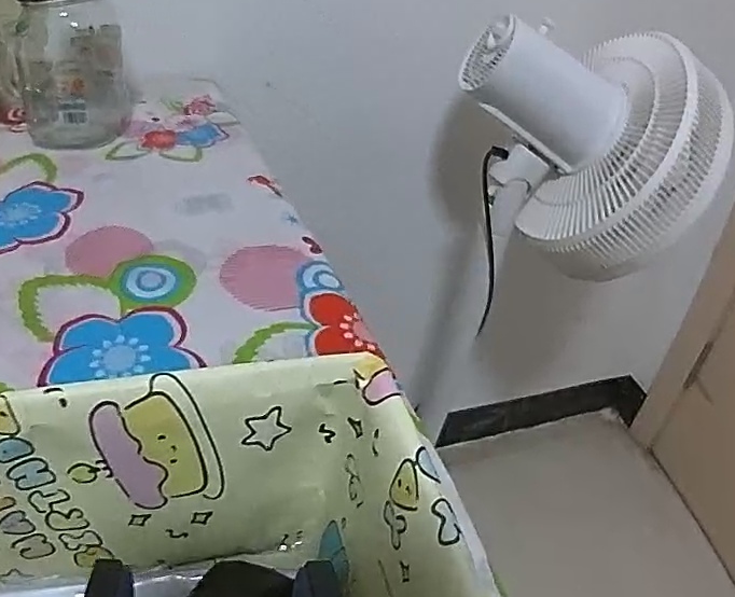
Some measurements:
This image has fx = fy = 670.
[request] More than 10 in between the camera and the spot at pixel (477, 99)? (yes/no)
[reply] Yes
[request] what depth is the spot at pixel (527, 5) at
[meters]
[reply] It's 0.739 m away.
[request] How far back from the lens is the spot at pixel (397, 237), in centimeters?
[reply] That's 87.7 cm.
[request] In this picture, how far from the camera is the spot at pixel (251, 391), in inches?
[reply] The spot at pixel (251, 391) sits about 6.8 in away.
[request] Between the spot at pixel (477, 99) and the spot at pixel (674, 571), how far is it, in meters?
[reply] Best guess: 0.981 m.
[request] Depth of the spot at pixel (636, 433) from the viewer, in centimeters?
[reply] The spot at pixel (636, 433) sits about 136.8 cm away.
